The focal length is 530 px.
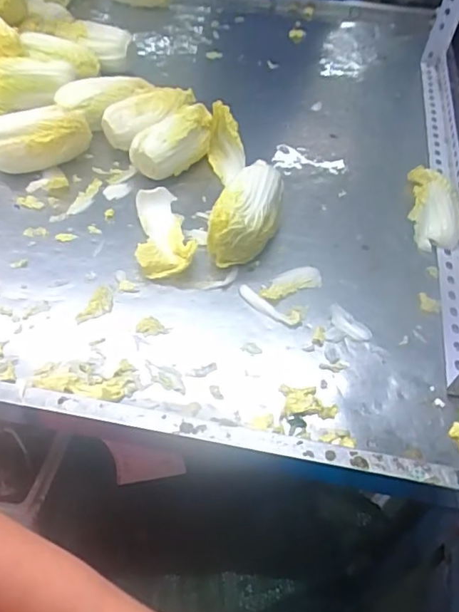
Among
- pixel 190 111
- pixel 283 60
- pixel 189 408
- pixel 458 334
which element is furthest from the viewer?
pixel 283 60

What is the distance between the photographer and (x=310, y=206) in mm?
707

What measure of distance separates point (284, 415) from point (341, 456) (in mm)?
68

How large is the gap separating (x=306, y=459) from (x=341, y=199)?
39.3 centimetres

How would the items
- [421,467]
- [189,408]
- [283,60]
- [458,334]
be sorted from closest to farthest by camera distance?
[421,467] → [189,408] → [458,334] → [283,60]

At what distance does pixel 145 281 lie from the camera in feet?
2.003

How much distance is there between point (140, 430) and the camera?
1.532 feet

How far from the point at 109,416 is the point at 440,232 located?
451mm

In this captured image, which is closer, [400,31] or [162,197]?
[162,197]

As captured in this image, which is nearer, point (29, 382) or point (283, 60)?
point (29, 382)

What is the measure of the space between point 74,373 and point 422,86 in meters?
0.771

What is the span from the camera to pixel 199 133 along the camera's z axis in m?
0.738

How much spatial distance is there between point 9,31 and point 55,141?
0.257 m

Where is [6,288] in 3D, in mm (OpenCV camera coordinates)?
(-251, -19, 599)

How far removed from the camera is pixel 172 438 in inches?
18.36

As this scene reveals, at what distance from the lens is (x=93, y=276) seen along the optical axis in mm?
617

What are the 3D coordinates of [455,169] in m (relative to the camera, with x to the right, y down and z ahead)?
(0.310, -0.188, 0.742)

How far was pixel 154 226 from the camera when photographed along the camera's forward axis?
0.673m

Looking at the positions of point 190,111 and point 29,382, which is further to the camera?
point 190,111

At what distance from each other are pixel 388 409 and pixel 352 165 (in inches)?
16.13

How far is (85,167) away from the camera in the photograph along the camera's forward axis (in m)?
0.755

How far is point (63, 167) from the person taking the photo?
2.470 ft

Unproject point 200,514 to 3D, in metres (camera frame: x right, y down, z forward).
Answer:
(-0.037, 0.270, 0.684)
